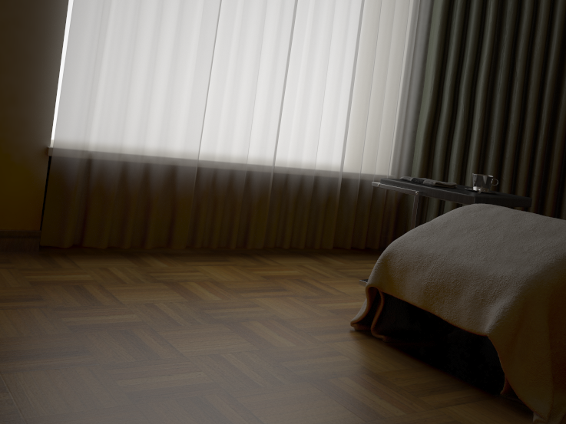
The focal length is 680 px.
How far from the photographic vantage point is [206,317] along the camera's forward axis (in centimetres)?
249

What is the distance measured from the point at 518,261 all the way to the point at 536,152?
2082 millimetres

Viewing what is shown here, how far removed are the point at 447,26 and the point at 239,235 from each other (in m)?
1.79

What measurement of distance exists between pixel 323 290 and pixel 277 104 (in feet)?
3.43

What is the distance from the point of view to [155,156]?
10.6 ft

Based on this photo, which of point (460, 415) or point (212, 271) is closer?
point (460, 415)

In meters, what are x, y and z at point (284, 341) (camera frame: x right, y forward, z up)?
(0.00, 2.34, -0.43)

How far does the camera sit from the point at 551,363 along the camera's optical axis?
6.79ft

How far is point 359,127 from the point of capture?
3.91 metres

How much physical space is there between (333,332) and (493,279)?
67cm

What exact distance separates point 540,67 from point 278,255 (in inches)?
73.8

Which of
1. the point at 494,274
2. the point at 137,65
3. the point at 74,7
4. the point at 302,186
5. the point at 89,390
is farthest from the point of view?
the point at 302,186

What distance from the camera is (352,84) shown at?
12.4 ft

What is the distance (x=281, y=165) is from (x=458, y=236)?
4.84 ft

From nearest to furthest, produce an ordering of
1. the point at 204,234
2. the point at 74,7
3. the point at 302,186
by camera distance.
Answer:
1. the point at 74,7
2. the point at 204,234
3. the point at 302,186

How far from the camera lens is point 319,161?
3.81 meters

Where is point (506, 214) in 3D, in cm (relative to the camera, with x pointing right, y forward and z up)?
(80, 247, -1)

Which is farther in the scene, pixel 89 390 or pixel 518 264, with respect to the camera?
pixel 518 264

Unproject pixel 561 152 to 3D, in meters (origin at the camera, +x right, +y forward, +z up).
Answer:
(1.63, 3.97, 0.35)

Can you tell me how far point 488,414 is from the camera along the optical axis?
1961 millimetres

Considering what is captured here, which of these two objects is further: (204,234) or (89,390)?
(204,234)

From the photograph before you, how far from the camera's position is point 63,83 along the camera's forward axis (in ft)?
9.65

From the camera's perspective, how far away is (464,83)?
3.96m
